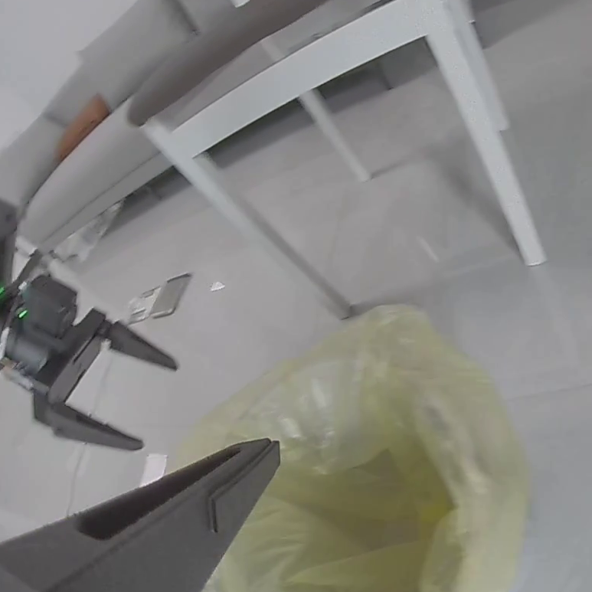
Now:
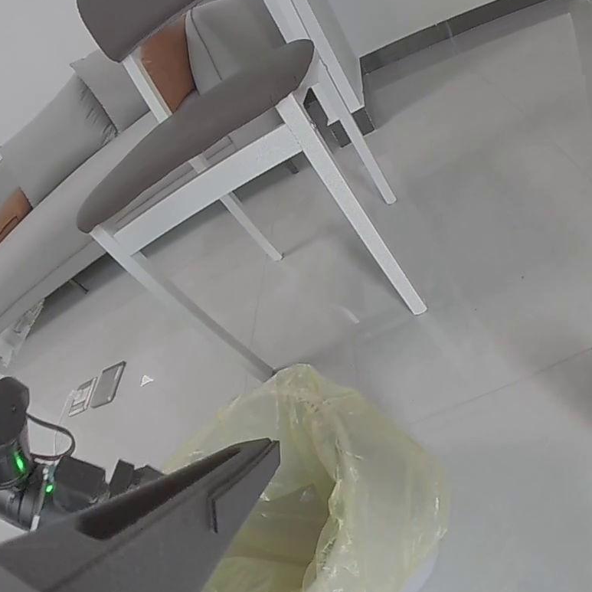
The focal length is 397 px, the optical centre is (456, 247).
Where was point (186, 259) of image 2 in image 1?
[264, 172]
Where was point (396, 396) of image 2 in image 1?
[497, 362]
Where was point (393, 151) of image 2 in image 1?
[503, 74]
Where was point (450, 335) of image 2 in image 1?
[571, 297]
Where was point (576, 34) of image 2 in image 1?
out of view
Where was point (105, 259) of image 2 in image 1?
[181, 167]
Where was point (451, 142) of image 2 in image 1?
[574, 70]
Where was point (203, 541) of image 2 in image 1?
on the gripper
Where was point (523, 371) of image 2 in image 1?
out of view
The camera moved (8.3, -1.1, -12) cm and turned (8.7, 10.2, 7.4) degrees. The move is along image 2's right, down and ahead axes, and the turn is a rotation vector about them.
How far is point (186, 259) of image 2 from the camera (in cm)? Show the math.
Match in image 1: (264, 172)
Lens distortion: too large to triangulate
Estimated depth ≈ 123.7 cm
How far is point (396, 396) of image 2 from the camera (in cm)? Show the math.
Match in image 1: (497, 362)
Lens distortion: too large to triangulate
Estimated depth ≈ 59.9 cm
